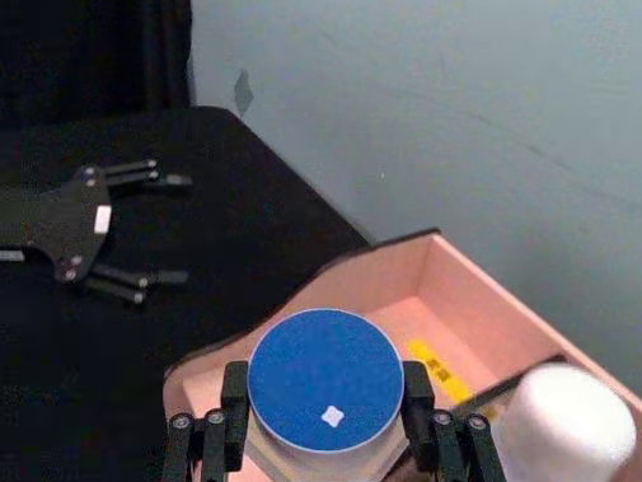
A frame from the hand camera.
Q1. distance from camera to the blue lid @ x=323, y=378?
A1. Approximately 15.0 cm.

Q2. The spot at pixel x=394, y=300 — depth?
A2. Approximately 35.1 cm.

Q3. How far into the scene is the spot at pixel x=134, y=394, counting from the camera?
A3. Approximately 36.9 cm.

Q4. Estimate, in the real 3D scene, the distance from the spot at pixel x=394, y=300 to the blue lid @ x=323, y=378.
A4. Approximately 20.7 cm.

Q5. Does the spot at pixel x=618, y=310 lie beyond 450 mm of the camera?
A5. Nope.

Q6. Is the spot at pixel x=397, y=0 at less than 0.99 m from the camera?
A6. Yep.

